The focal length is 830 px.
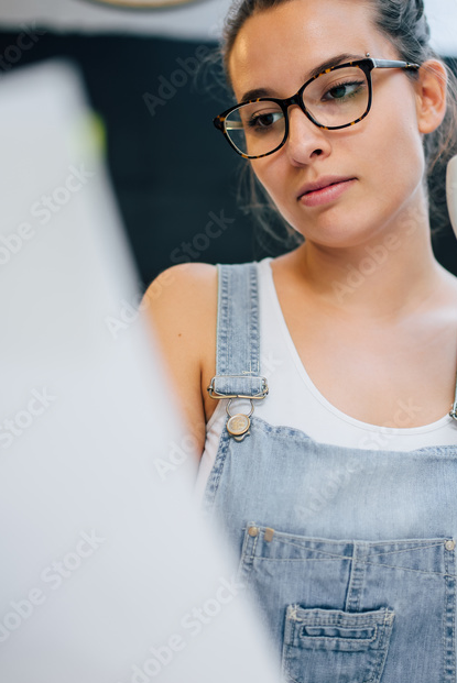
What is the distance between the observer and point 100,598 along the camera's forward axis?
3.87 ft

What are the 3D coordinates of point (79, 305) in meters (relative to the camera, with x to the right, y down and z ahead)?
(-0.42, -0.11, 2.39)

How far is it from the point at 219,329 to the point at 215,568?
1.02 feet

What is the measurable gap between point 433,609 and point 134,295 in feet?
5.30

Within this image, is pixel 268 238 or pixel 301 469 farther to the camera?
pixel 268 238

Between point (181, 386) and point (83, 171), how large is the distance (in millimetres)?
1461

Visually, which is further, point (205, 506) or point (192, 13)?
point (192, 13)

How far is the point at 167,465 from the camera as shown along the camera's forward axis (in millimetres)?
1160

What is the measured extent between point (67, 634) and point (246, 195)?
5.04 ft

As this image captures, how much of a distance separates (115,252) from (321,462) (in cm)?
151

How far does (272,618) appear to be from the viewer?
3.41 feet

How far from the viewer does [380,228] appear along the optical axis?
1152 millimetres

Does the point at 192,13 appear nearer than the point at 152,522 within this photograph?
No

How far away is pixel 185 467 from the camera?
1.16m

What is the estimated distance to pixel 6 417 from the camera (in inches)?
72.1

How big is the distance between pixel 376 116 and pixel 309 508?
1.68 ft

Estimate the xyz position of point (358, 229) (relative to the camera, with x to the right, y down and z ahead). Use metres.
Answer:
(0.17, -0.15, 1.07)

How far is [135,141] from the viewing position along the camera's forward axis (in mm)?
2421

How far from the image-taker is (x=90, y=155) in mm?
2434

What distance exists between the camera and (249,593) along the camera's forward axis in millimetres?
1046

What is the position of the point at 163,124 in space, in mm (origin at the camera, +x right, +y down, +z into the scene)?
(-192, -640, 2424)
